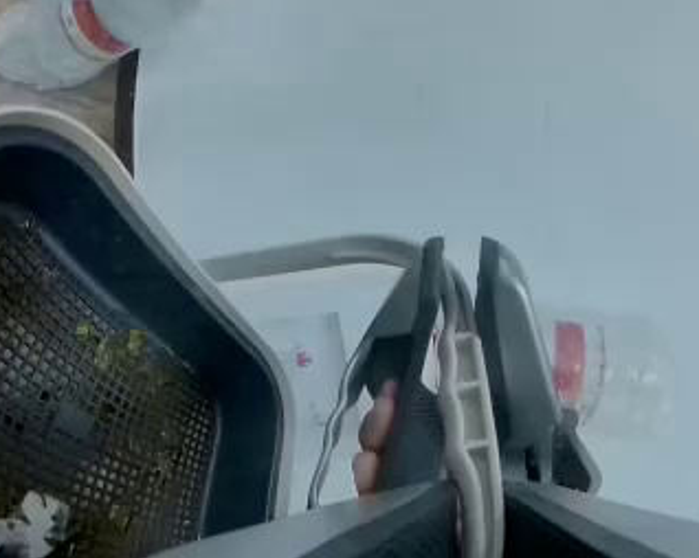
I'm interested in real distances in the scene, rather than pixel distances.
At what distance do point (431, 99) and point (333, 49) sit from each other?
0.267 meters

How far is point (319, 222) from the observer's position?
755 millimetres

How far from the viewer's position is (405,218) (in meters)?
0.712

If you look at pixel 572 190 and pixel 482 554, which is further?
pixel 572 190

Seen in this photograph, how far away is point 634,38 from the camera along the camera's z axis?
0.565 meters

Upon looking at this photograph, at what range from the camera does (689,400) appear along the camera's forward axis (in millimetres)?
480

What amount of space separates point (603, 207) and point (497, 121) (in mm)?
313

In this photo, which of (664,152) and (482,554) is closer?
(482,554)

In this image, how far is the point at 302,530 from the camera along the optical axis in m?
0.072

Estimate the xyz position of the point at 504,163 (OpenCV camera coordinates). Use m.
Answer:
(0.321, -0.264, 0.661)

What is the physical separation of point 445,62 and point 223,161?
550 mm

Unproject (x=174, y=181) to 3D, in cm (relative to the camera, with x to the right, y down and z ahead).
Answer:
(-43.8, -24.3, 84.0)

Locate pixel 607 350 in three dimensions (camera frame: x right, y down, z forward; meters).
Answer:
(0.531, 0.142, 0.539)

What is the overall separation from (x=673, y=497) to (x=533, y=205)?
87.6 cm

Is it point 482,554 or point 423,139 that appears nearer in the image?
point 482,554

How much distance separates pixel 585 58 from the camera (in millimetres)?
604

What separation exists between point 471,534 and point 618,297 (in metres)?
0.774

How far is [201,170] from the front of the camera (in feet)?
2.692

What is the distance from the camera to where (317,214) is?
75.6cm

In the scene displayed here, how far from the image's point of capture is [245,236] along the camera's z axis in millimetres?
796

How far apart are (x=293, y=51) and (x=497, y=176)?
0.567 metres
